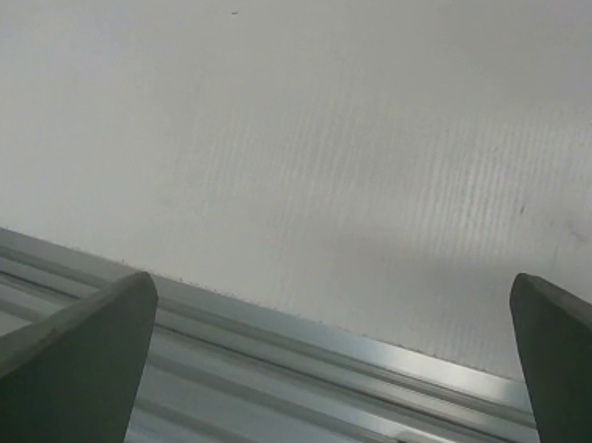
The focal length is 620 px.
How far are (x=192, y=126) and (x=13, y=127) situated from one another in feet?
0.483

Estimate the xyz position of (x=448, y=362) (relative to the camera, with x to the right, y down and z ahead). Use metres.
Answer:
(0.081, 0.075, 0.326)

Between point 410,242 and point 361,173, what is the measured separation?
47 millimetres

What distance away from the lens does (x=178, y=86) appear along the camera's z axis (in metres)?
0.391

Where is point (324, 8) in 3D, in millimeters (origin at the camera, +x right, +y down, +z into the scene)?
(17, -122, 353)

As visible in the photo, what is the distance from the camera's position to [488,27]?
31.7 centimetres

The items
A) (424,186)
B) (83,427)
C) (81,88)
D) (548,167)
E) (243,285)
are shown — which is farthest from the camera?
(81,88)

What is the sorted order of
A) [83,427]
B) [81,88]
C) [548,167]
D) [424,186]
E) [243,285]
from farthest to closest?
[81,88] > [243,285] > [424,186] > [548,167] > [83,427]

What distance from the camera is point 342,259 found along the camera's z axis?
349mm

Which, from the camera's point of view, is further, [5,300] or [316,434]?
[5,300]

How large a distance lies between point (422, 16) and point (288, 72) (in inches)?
3.27

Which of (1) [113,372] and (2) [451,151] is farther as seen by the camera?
(2) [451,151]

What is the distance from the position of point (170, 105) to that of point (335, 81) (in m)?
0.110

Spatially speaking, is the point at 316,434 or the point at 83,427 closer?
the point at 83,427

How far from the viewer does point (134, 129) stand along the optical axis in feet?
1.328

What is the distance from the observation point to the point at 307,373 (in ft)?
1.170

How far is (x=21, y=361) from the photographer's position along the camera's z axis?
9.2cm

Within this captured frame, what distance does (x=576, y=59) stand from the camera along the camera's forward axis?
29.9 centimetres

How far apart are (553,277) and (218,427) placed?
21.4 cm

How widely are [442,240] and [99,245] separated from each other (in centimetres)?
22.6

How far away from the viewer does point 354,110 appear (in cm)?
34.6

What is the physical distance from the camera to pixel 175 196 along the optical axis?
392mm

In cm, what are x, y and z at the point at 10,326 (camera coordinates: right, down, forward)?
(-19.9, 7.3, 44.4)
